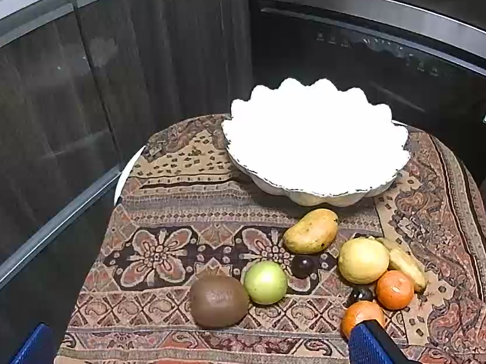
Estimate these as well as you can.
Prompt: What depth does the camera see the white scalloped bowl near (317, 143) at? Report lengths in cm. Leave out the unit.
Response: 57

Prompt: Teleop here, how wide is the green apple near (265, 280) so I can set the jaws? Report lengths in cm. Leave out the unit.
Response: 5

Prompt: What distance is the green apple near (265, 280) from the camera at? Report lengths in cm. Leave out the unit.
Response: 38

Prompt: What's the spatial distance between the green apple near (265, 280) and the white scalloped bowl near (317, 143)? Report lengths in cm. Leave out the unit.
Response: 30

